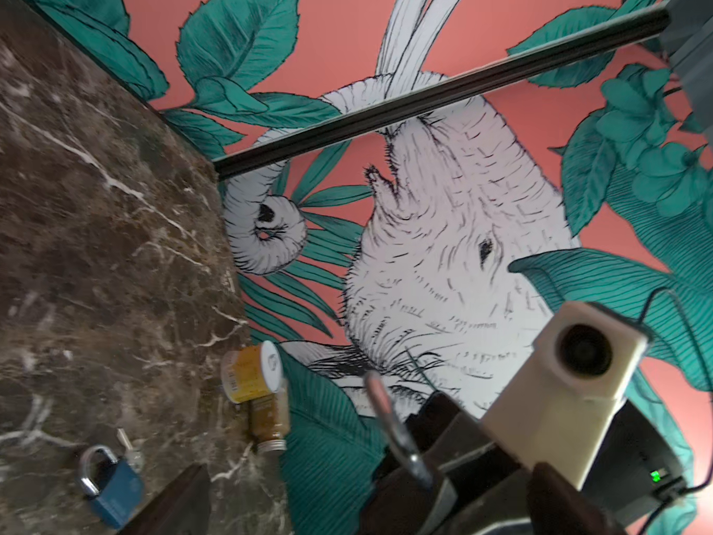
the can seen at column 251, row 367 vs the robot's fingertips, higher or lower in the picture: higher
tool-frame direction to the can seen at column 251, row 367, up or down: down
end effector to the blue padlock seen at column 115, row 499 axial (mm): 116
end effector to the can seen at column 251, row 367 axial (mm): 340
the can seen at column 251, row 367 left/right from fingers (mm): left: 157
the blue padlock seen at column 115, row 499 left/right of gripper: left
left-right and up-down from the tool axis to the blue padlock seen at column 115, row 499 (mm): left: 193; down: 180
